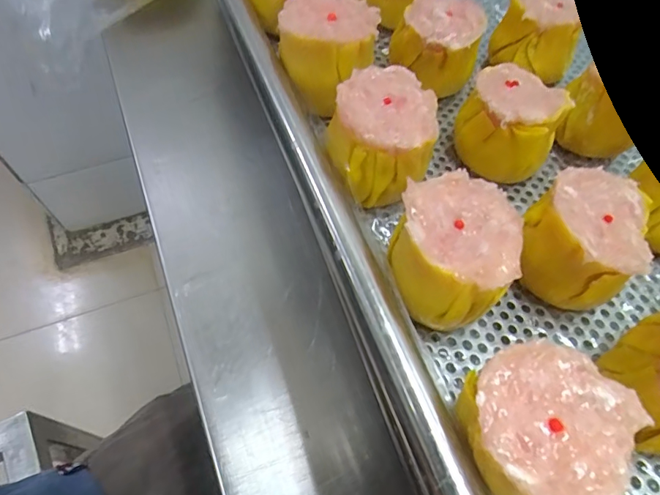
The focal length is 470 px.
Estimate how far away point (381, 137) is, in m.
0.144
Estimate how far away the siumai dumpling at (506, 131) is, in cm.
17.4
